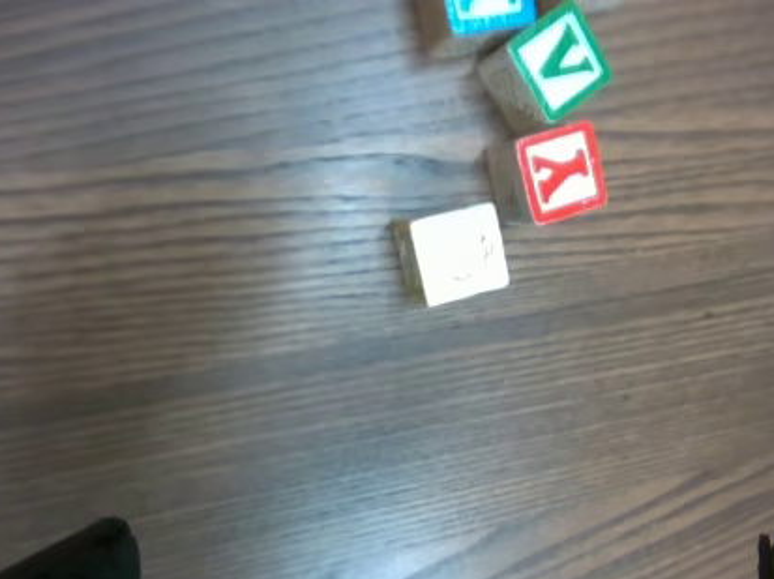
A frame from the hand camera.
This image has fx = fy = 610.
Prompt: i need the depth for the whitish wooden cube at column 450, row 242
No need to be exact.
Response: 21 cm.

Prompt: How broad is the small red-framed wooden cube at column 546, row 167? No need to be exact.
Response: 4 cm.

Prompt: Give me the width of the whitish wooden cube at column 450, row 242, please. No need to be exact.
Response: 3 cm.

